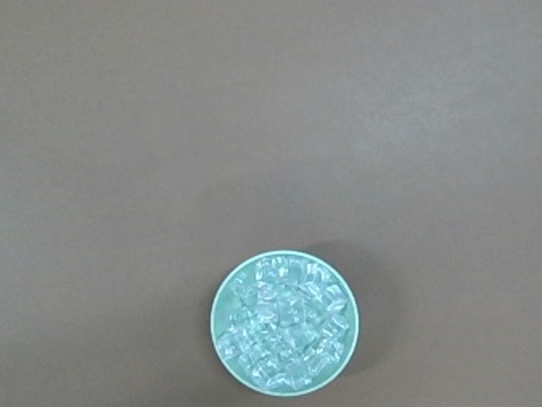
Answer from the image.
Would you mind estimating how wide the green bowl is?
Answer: around 13.4 cm
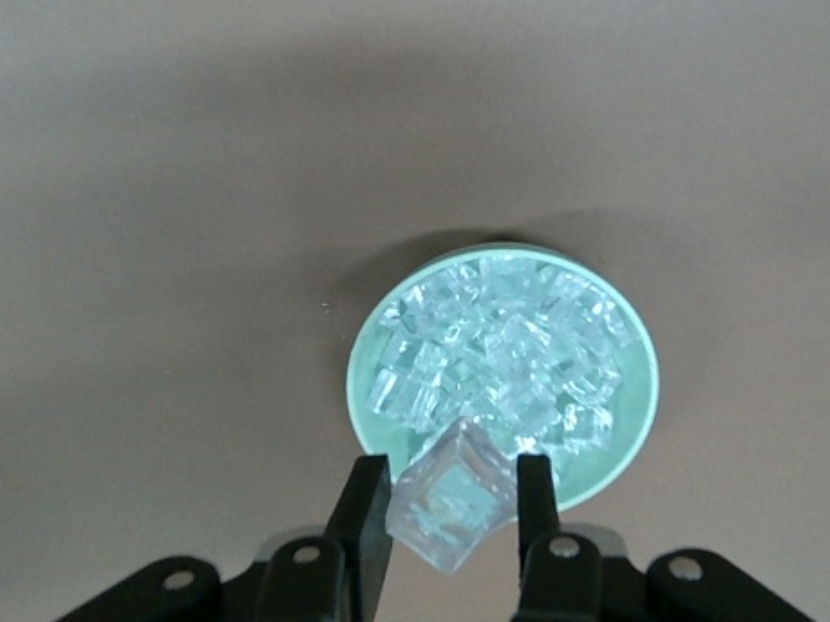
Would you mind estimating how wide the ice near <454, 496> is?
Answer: around 3.1 cm
